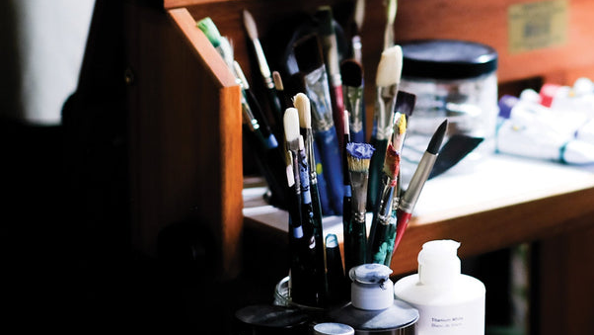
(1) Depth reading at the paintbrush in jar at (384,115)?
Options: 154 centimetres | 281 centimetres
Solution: 154 centimetres
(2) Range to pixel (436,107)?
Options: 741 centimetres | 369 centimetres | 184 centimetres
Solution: 184 centimetres
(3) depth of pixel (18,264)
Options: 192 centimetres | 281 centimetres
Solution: 192 centimetres
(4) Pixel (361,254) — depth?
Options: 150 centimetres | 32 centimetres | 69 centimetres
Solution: 150 centimetres
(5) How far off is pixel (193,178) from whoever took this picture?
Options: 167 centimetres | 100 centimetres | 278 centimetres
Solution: 167 centimetres
